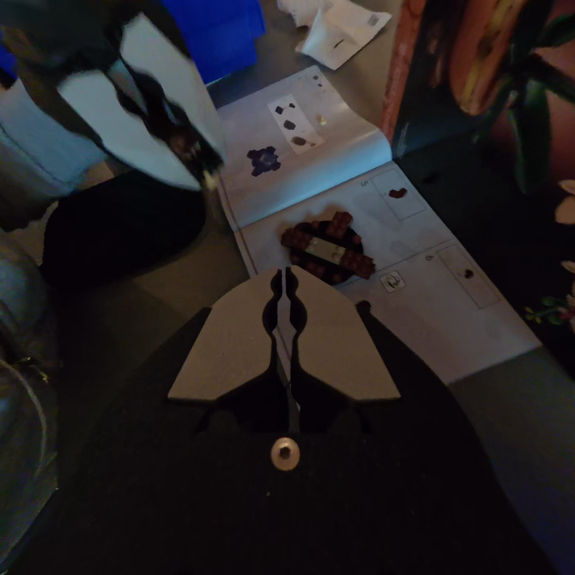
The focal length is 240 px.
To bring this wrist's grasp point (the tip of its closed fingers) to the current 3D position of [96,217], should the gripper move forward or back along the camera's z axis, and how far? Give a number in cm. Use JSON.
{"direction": "forward", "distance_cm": 12.4}

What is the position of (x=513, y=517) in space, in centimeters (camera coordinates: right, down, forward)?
(4.2, 4.3, 4.5)

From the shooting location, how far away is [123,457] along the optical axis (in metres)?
0.052

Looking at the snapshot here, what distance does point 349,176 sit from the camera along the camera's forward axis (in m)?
0.243

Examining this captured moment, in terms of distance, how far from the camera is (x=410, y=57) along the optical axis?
0.173 metres

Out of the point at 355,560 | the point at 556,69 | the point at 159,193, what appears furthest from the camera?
the point at 159,193

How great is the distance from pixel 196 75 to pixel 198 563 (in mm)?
198

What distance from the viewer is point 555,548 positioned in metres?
0.134

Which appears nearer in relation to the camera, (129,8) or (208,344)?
(208,344)

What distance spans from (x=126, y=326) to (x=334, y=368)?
0.762 feet

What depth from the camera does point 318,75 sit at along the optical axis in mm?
309

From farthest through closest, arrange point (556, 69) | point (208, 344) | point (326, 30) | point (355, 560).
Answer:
1. point (326, 30)
2. point (556, 69)
3. point (208, 344)
4. point (355, 560)

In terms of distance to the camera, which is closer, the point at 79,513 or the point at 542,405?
the point at 79,513

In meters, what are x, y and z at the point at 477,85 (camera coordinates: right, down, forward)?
(0.108, -0.115, 0.137)

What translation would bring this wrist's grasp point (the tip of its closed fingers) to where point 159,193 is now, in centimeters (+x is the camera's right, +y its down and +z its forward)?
(-13.9, -9.4, 12.2)

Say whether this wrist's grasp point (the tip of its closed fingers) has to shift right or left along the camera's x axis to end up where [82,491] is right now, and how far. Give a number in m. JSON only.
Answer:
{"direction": "left", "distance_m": 0.039}

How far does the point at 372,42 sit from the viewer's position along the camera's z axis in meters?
0.314

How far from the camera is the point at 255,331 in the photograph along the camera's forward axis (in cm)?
8.4

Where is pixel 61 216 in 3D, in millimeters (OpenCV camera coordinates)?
(-259, -82, 277)

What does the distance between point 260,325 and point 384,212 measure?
191 mm

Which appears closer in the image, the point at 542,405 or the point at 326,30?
the point at 542,405

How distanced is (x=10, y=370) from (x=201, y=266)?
0.157 meters

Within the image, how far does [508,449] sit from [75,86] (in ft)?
1.113

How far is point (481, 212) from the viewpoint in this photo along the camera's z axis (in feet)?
0.555

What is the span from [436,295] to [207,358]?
18.5 centimetres

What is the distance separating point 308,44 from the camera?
0.307 metres

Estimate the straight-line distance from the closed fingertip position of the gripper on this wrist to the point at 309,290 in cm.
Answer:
4.2
